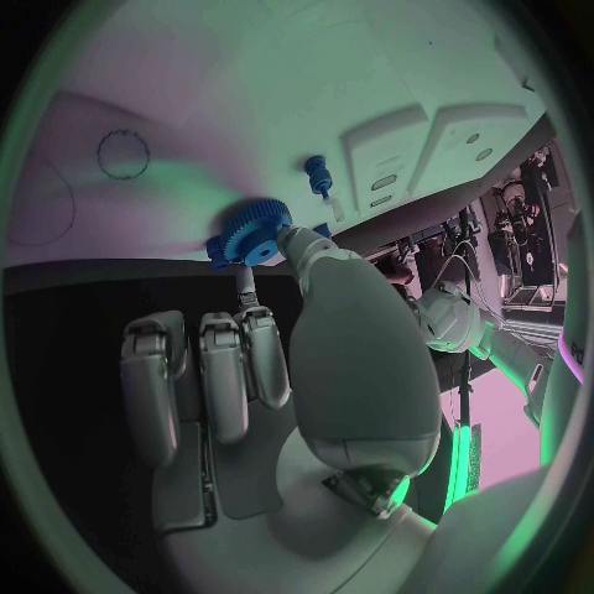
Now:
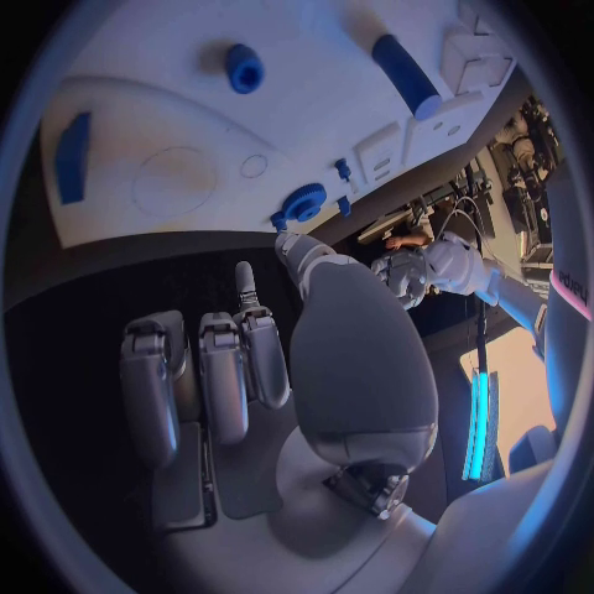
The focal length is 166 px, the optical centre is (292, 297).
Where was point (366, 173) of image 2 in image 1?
[359, 193]
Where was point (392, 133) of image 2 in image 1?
[410, 123]
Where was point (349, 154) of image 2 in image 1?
[335, 147]
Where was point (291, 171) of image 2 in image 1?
[215, 168]
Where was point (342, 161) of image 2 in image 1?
[318, 160]
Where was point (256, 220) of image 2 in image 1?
[185, 247]
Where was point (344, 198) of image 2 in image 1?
[324, 226]
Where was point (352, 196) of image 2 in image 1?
[334, 224]
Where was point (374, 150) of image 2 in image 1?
[377, 149]
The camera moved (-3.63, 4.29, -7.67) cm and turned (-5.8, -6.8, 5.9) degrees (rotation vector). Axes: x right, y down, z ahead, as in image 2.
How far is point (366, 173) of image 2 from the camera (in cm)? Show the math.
Same point in image 1: (359, 193)
Lens distortion: too large to triangulate
Estimated depth ≈ 19.0 cm
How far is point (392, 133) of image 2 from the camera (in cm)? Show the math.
Same point in image 1: (410, 123)
Lens distortion: too large to triangulate
Estimated depth ≈ 12.1 cm
